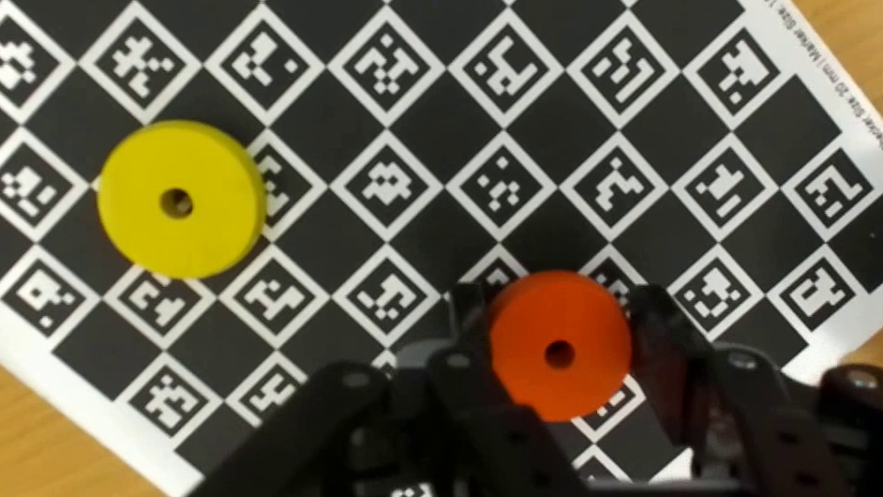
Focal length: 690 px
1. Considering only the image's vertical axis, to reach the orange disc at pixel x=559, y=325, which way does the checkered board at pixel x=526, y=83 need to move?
down
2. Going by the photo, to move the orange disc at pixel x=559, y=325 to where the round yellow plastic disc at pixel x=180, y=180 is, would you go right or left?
left
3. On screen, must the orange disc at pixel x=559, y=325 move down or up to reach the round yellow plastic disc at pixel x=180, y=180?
up
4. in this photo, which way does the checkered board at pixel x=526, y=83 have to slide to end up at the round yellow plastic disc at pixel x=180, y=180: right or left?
left
